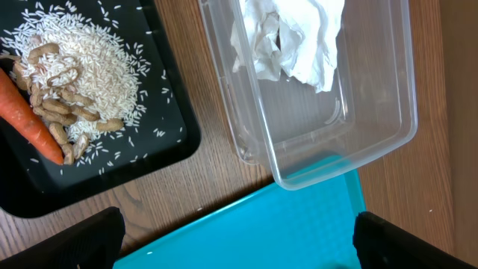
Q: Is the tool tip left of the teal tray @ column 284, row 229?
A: yes
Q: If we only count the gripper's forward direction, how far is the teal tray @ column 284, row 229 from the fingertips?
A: 7.4 inches
